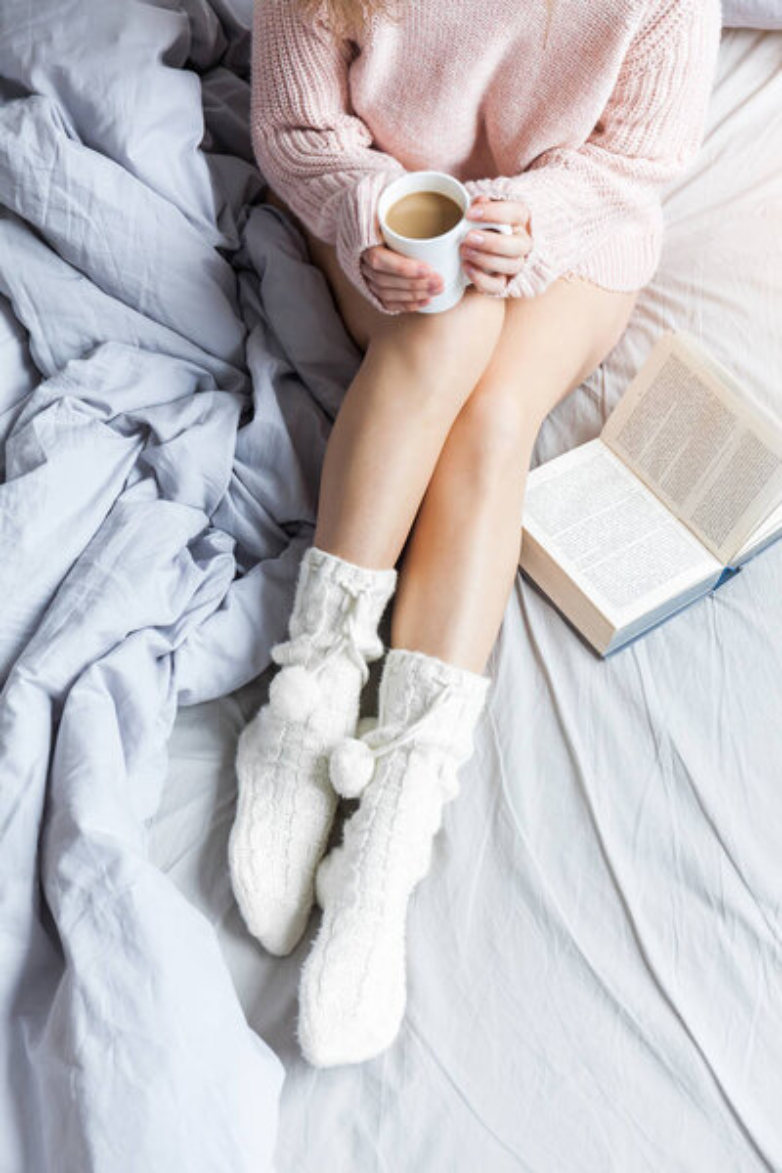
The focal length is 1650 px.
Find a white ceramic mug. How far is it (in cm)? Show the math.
Location: (434, 245)
Edge pixels: (413, 173), (458, 300)
Span in pixels = sqrt((458 - 413)^2 + (300 - 173)^2) = 135 px
True span ≈ 9.9 cm
Depth = focal length * true span / span in pixels = 1650 * 9.9 / 135 = 121.0 cm
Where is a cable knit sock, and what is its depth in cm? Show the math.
Location: (382, 853)
Edge pixels: (327, 1064), (433, 657)
Span in pixels = sqrt((433 - 327)^2 + (1064 - 657)^2) = 421 px
True span ≈ 31.5 cm
Depth = focal length * true span / span in pixels = 1650 * 31.5 / 421 = 123.5 cm
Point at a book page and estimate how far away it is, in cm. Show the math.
Location: (612, 532)
Edge pixels: (536, 468), (679, 591)
Span in pixels = sqrt((679 - 536)^2 + (591 - 468)^2) = 189 px
True span ≈ 15.9 cm
Depth = focal length * true span / span in pixels = 1650 * 15.9 / 189 = 138.8 cm
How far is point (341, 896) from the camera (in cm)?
123.4
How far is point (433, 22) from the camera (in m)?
1.311
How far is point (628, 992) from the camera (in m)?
1.230
